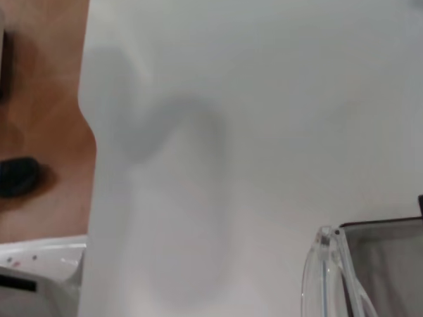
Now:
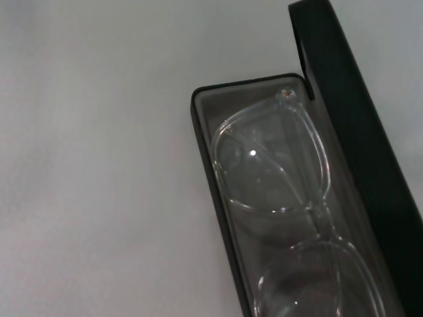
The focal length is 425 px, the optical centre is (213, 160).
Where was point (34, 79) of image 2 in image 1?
[227, 196]
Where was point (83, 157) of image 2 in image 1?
[257, 260]
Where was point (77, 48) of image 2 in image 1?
[257, 172]
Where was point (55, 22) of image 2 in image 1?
[243, 151]
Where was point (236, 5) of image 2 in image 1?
[388, 137]
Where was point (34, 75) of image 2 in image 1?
[227, 193]
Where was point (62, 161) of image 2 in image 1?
[244, 262]
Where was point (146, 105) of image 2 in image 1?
[305, 223]
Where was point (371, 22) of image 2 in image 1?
out of view
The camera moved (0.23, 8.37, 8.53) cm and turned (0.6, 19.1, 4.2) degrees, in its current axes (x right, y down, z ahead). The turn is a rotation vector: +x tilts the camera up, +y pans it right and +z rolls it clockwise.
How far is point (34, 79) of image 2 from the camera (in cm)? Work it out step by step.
Same point in image 1: (227, 196)
Lens distortion: small
Corrected for the turn = (227, 196) rotated by (-0.6, -19.1, -4.2) degrees = (84, 206)
Parallax in y = 206 - 79 = 127 px
Pixels from centre = 206 - 160 = 46 px
Depth = (focal length * move down - pixels from centre * move ahead) / parallax = (425 * 8.37 - 46 * 8.53) / 127 = (3557.25 - 392.38) / 127 = 3164.87 / 127 = 24.9 cm
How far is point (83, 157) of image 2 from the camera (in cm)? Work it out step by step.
Same point in image 1: (257, 260)
Lens distortion: small
Corrected for the turn = (257, 260) rotated by (-0.6, -19.1, -4.2) degrees = (121, 268)
Parallax in y = 268 - 157 = 111 px
Pixels from centre = 268 - 160 = 108 px
Depth = (focal length * move down - pixels from centre * move ahead) / parallax = (425 * 8.37 - 108 * 8.53) / 111 = (3557.25 - 921.24) / 111 = 2636.01 / 111 = 23.7 cm
